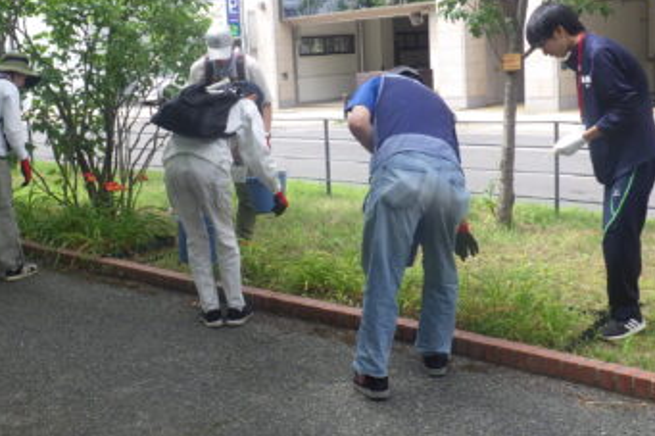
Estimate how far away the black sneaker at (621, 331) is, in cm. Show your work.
Edges: (598, 332), (645, 328)
Actual span parallel to the image plane ≈ 22.3 cm
Apparent span = √((645 - 598)² + (332 - 328)²) = 47 px
Focal length ≈ 880 px
Distance = focal length × actual span / apparent span = 880 × 22.3 / 47 = 417.5 cm
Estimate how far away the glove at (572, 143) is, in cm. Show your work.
Edges: (553, 152), (585, 136)
Actual span parallel to the image plane ≈ 16.4 cm
Apparent span = √((585 - 553)² + (152 - 136)²) = 36 px
Distance = focal length × actual span / apparent span = 880 × 16.4 / 36 = 400.9 cm
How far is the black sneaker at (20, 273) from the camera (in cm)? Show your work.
Edges: (5, 280), (36, 265)
Actual span parallel to the image plane ≈ 25.5 cm
Apparent span = √((36 - 5)² + (280 - 265)²) = 34 px
Distance = focal length × actual span / apparent span = 880 × 25.5 / 34 = 660.0 cm
